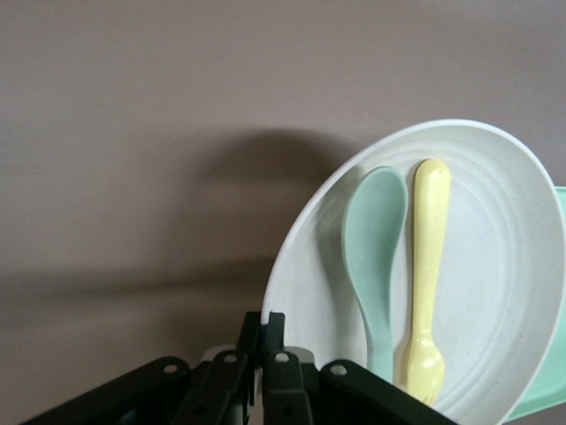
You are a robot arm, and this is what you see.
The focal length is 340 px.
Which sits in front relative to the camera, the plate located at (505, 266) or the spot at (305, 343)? That's the spot at (305, 343).
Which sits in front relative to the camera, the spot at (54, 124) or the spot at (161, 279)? That's the spot at (54, 124).
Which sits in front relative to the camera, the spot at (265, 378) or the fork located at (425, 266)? That's the spot at (265, 378).
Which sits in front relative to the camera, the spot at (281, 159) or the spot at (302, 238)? That's the spot at (302, 238).
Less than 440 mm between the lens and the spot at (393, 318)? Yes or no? yes
